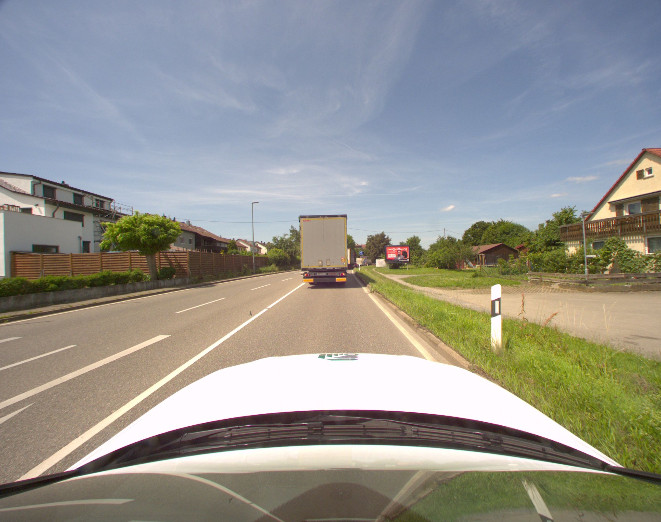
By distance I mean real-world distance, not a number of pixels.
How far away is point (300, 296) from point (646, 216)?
74.9 feet

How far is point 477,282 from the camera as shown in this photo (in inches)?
687

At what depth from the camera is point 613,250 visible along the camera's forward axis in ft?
57.2

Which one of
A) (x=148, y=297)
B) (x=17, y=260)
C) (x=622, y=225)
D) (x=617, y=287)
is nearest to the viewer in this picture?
(x=148, y=297)

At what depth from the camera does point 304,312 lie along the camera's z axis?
24.1 feet

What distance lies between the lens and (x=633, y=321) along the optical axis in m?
7.41

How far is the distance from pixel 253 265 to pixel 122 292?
16130 millimetres

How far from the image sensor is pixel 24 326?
6250mm

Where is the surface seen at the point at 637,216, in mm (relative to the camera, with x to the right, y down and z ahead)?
(20311, -2869, 16594)

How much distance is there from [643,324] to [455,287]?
8.65 meters

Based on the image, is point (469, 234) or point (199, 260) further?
point (469, 234)

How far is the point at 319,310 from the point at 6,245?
2247cm

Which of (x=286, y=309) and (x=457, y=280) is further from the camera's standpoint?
(x=457, y=280)

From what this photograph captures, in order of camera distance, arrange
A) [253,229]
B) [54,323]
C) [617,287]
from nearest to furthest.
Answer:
[54,323]
[617,287]
[253,229]

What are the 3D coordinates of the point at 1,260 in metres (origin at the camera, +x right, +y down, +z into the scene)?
(-21.45, 0.04, 15.91)

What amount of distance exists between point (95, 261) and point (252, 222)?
14.0 m

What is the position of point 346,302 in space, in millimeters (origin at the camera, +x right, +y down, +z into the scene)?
(419, 1536, 8968)

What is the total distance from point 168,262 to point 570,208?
37945mm

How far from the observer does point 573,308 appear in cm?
930

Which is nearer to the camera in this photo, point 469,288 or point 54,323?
point 54,323

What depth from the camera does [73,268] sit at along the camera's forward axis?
53.2ft

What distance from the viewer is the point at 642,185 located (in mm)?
18095

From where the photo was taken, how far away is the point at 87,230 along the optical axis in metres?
23.9
